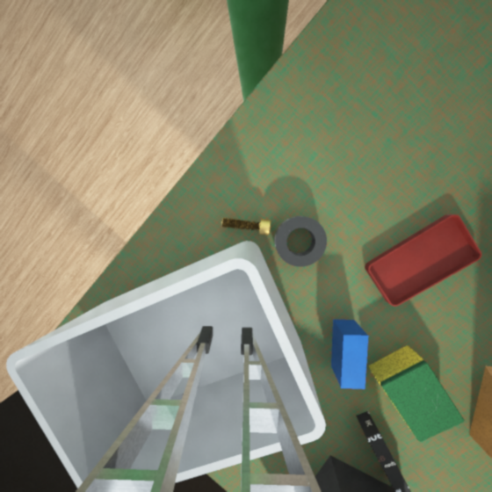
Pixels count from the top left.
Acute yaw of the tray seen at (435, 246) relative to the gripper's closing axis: 37 deg
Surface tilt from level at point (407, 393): 0 deg
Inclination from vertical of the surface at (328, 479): 0 deg
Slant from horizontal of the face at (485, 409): 90 deg
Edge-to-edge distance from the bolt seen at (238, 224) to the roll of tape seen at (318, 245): 0.8 cm
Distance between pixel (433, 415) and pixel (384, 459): 8.2 cm
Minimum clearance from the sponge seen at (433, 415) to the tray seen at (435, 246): 5.8 cm
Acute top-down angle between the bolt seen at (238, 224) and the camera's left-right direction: 6 deg
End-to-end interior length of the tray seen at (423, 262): 10.8 cm
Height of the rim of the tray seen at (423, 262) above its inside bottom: 0.8 cm
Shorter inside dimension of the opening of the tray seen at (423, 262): 5.7 cm
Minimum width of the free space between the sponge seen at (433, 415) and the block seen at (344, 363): 1.9 cm
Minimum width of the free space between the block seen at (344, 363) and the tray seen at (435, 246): 4.3 cm
